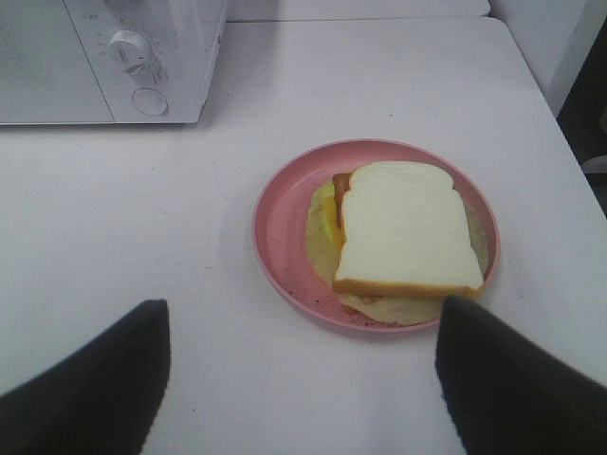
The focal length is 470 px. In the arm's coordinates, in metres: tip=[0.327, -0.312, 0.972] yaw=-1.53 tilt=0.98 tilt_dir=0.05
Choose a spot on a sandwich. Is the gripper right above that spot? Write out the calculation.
Sandwich: pixel (403, 236)
Going straight down, the gripper lands: below the picture
Offset right in the picture: about 0.081 m
Offset up in the picture: about 0.155 m
Picture right, in the arm's axes = (cos(yaw), sin(yaw)) = (cos(-1.53), sin(-1.53)) = (0.041, -0.999)
Picture up, in the arm's axes = (-sin(yaw), cos(yaw)) = (0.999, 0.041)
Move = offset right * picture right + offset up * picture up = 0.081 * (0.041, -0.999) + 0.155 * (0.999, 0.041) = (0.158, -0.075) m
Target = tip + move = (0.327, -0.312) + (0.158, -0.075) = (0.485, -0.387) m
Distance to move = sqrt(0.158^2 + (-0.075)^2) = 0.175 m
Lined up (within 0.02 m)? 0.175 >= 0.02, so no
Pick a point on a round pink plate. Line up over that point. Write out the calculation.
Round pink plate: pixel (281, 227)
Going straight down, the gripper lands: below the picture
Offset right in the picture: about -0.018 m
Offset up in the picture: about 0.200 m
Picture right, in the arm's axes = (cos(yaw), sin(yaw)) = (cos(-1.53), sin(-1.53)) = (0.041, -0.999)
Picture up, in the arm's axes = (-sin(yaw), cos(yaw)) = (0.999, 0.041)
Move = offset right * picture right + offset up * picture up = -0.018 * (0.041, -0.999) + 0.200 * (0.999, 0.041) = (0.199, 0.026) m
Target = tip + move = (0.327, -0.312) + (0.199, 0.026) = (0.526, -0.286) m
Distance to move = sqrt(0.199^2 + 0.026^2) = 0.201 m
Lined up before moving (within 0.02 m)? 0.201 >= 0.02, so no
